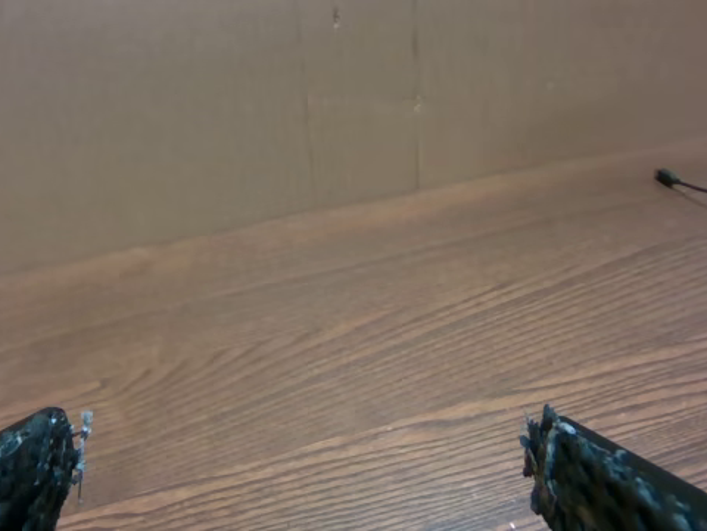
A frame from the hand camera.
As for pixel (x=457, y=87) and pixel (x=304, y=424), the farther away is pixel (x=457, y=87).
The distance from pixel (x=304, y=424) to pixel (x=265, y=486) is 2 inches.
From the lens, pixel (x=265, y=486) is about 11 inches away.
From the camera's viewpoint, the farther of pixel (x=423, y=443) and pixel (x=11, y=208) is pixel (x=11, y=208).
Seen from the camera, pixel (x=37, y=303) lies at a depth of 19 inches.
